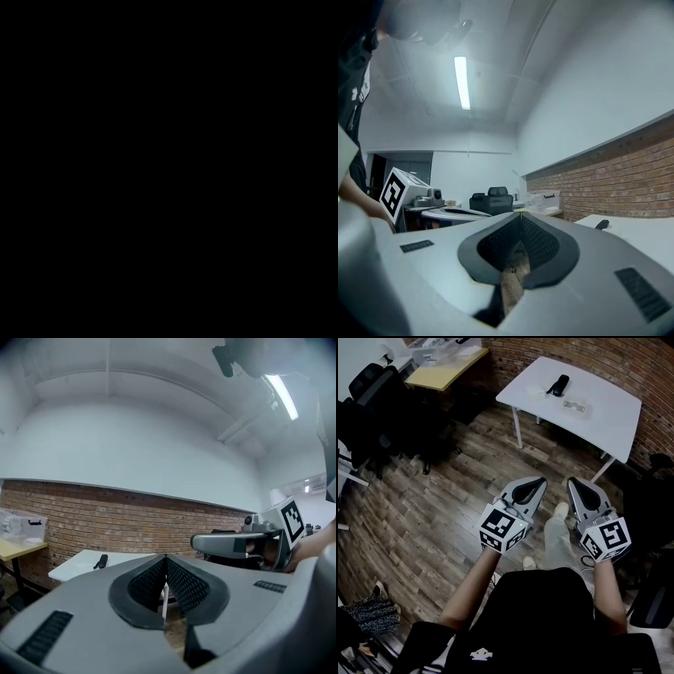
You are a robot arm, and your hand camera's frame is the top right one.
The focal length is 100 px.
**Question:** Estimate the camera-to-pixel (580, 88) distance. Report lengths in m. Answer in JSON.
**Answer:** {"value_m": 0.70}

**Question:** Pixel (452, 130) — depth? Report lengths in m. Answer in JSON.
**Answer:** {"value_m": 2.71}

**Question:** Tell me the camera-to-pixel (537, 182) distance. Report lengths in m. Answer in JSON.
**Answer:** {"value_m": 2.07}

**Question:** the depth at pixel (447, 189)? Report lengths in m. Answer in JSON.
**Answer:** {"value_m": 2.42}

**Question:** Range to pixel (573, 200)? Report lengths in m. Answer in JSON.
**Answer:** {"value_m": 1.04}

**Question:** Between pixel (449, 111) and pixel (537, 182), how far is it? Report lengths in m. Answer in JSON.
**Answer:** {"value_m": 3.12}

